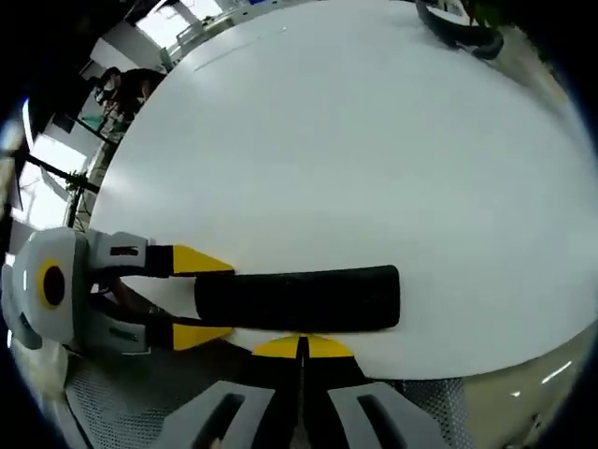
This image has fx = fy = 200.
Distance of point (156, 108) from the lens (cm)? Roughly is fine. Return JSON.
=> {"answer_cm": 42}
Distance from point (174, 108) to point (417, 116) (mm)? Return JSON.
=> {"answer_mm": 518}
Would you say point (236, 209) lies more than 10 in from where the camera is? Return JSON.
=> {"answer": false}
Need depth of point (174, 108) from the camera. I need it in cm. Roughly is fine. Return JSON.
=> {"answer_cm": 34}
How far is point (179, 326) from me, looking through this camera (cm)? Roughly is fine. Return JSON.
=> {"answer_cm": 10}
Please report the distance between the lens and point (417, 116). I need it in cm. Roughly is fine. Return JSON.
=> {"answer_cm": 15}
